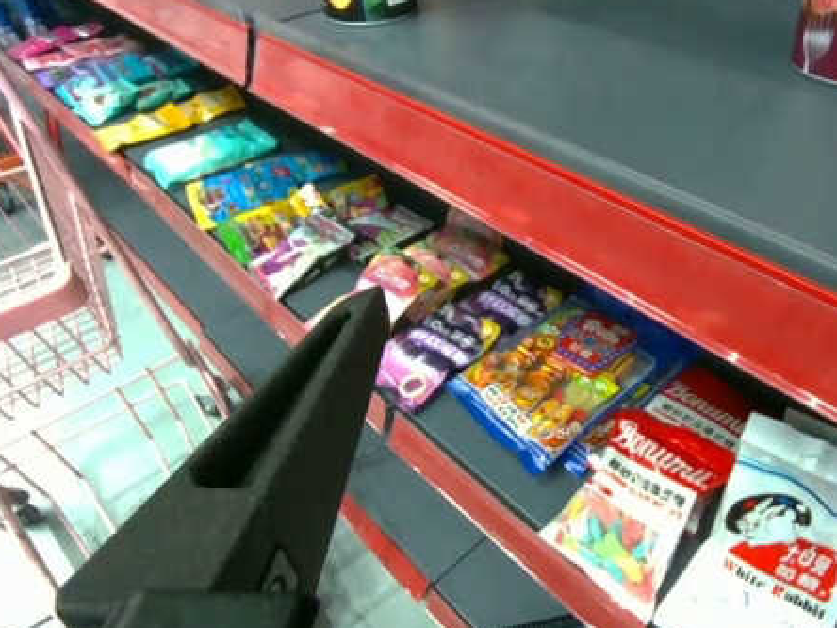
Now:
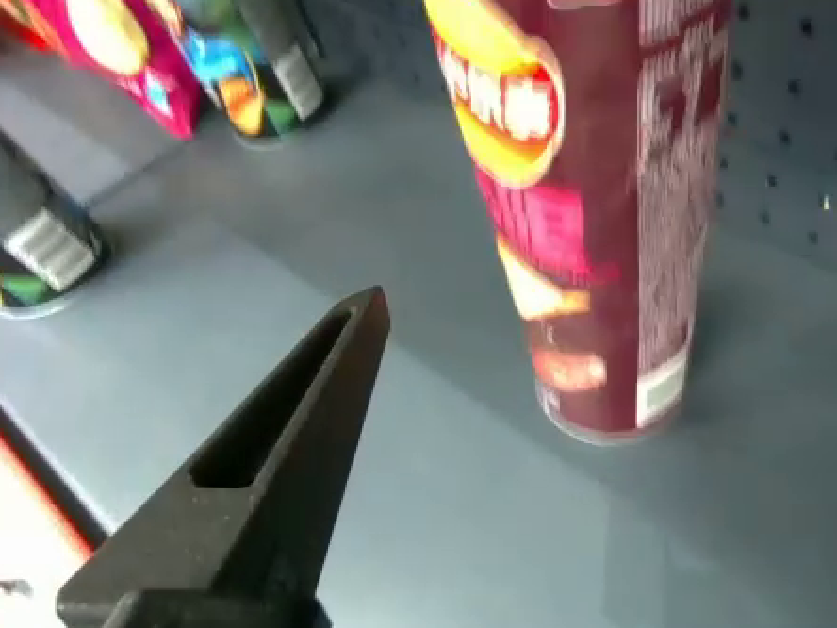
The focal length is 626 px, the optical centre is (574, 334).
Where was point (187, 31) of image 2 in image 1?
out of view
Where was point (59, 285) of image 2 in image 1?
[391, 2]
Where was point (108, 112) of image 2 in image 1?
out of view
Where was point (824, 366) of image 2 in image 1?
out of view
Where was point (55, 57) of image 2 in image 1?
out of view
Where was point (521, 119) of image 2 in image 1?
out of view
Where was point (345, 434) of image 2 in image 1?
on the gripper
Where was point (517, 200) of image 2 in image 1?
out of view
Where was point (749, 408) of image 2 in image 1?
out of view
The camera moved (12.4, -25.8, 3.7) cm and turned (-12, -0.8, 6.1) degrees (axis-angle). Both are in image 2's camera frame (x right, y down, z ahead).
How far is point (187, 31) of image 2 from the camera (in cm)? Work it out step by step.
Same point in image 1: out of view, so can't triangulate
Estimated depth ≈ 32.0 cm
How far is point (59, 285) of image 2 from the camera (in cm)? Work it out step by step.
Same point in image 1: (391, 2)
Lens distortion: small
Corrected for the turn = (391, 2) rotated by (12, 0.8, -6.1) degrees = (328, -162)
Shift in y = -162 - 285 = -447 px
Pixels from centre = -162 - 334 = -496 px
Depth = (focal length · move down - pixels from centre · move ahead) / shift = (626 · (-25.8) - (-496) · 3.7) / (-447) = (-16150.8 - (-1835.2)) / (-447) = -14315.6 / (-447) = 32.0 cm
